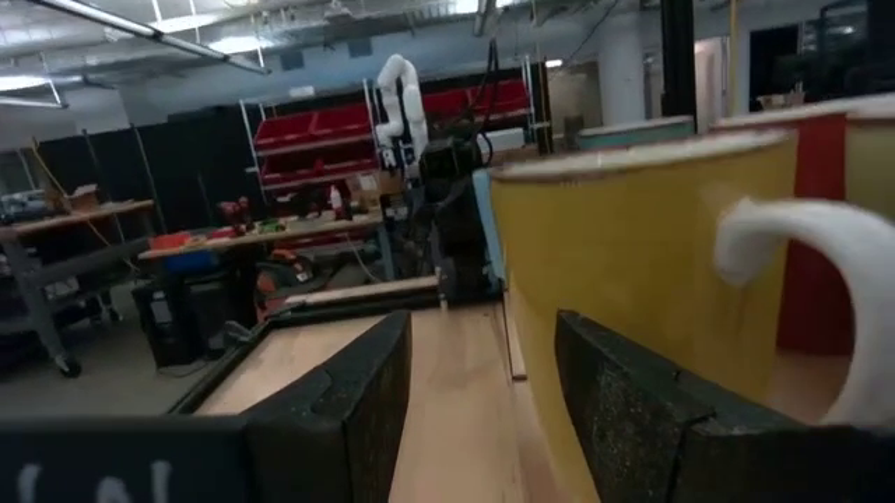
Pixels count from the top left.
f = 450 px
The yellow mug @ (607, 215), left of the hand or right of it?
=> I'm going with right.
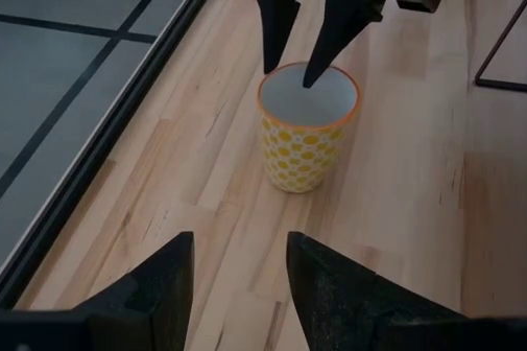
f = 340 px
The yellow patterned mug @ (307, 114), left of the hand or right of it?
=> I'm going with right.
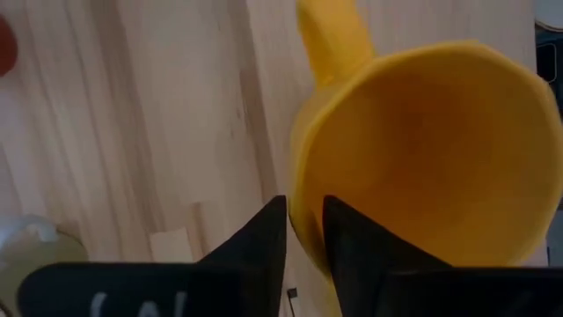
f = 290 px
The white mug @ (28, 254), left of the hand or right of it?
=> I'm going with left.
